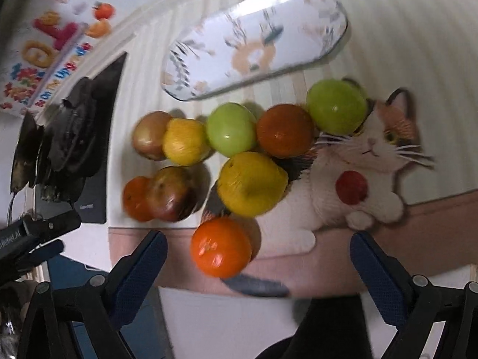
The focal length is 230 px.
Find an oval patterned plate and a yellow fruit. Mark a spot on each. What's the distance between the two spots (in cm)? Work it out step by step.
Oval patterned plate: pixel (255, 43), depth ≈ 27.9 cm
Yellow fruit: pixel (253, 184), depth ≈ 19.5 cm
Gap across the image ≈ 18.5 cm
Depth gap = 27.9 − 19.5 = 8.4 cm
Total distance = √(gap across the image² + depth gap²) = √(18.5² + 8.4²) = 20.3 cm
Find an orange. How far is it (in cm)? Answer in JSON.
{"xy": [221, 246], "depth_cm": 20.3}
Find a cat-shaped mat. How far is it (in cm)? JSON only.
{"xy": [362, 172], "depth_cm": 21.1}
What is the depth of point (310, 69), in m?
0.251
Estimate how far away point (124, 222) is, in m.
0.324
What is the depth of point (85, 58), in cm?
47.3
